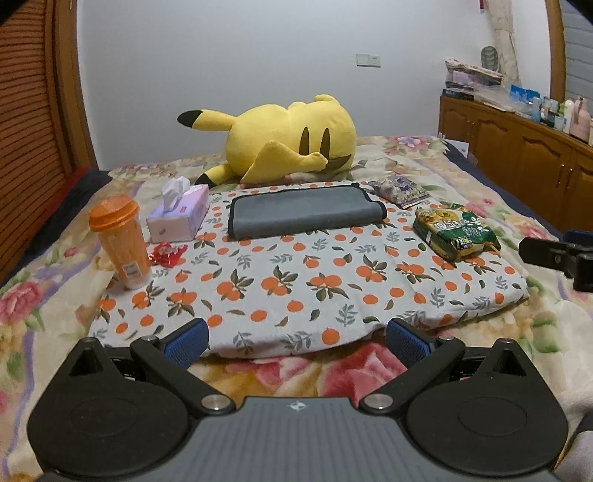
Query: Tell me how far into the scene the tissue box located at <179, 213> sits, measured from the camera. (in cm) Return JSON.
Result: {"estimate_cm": 46.4}
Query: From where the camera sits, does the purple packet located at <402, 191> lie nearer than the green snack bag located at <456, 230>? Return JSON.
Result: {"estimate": false}
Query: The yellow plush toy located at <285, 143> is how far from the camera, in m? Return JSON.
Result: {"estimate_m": 0.707}
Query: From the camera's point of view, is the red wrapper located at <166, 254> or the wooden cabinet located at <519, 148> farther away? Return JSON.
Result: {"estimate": "wooden cabinet"}
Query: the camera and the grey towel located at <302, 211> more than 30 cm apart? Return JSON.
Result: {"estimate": true}
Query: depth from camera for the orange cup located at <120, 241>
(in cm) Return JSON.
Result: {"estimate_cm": 32.8}
